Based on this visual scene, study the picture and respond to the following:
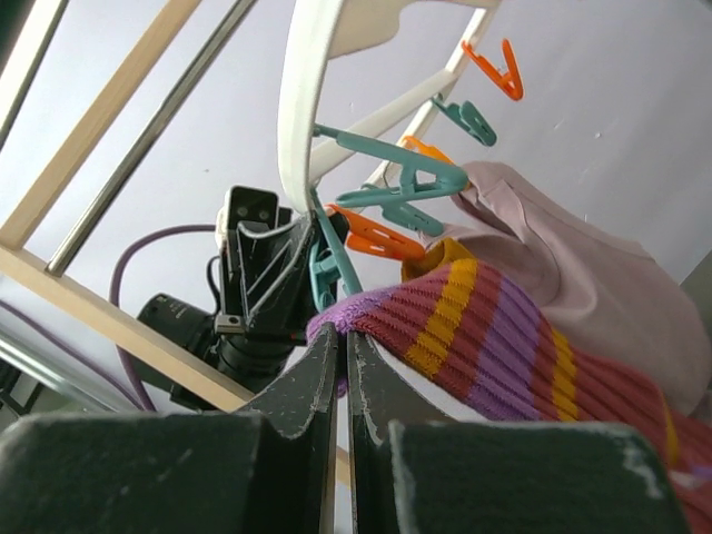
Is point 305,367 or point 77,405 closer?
point 305,367

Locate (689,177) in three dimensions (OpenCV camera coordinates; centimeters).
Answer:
(48.0, -13.5, 62.1)

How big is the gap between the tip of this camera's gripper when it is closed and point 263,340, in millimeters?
148

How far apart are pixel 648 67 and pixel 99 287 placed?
0.885 meters

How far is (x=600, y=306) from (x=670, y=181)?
1.440 feet

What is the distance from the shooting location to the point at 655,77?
59.1 centimetres

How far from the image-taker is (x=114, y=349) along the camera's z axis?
2.377 feet

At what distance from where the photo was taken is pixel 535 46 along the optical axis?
59.1 centimetres

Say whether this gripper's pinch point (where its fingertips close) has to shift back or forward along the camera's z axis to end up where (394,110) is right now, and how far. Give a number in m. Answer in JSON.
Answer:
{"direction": "forward", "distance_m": 0.167}

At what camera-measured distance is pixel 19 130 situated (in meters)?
0.653

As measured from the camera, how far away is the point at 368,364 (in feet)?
0.335

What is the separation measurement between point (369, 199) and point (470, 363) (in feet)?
0.392

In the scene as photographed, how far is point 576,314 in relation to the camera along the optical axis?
314 millimetres

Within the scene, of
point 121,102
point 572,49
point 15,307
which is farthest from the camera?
point 15,307

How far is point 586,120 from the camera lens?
2.004 feet

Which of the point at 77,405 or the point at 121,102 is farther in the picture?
the point at 77,405

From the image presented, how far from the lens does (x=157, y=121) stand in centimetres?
27.9

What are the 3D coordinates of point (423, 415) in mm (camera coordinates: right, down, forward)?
(12, 25, 75)

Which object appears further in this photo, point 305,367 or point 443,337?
point 443,337

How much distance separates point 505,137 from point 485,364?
0.543 m

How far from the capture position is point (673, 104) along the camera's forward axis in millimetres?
598

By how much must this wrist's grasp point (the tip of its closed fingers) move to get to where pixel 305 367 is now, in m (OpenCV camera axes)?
(-0.008, 0.002, -0.049)

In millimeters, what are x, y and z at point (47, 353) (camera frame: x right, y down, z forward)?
(-514, 137, 718)

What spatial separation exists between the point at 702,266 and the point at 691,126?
200mm

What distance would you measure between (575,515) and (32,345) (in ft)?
2.916

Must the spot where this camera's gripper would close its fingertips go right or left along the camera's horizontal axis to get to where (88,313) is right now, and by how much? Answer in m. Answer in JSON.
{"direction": "left", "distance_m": 0.154}

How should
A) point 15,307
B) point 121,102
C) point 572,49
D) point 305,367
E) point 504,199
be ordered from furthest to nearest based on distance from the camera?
point 15,307 → point 572,49 → point 504,199 → point 121,102 → point 305,367
